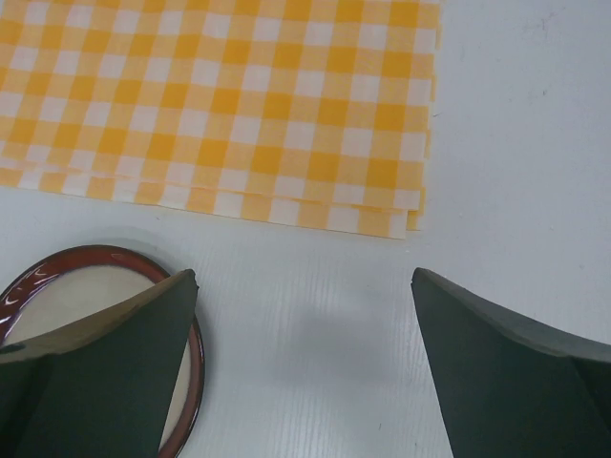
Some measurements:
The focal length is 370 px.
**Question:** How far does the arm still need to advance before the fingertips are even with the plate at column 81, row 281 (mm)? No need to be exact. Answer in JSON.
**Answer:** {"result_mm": 91}

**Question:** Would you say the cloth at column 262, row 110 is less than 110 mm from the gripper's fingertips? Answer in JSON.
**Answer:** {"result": false}

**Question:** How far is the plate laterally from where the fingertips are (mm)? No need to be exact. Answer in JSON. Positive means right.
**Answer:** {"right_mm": -194}

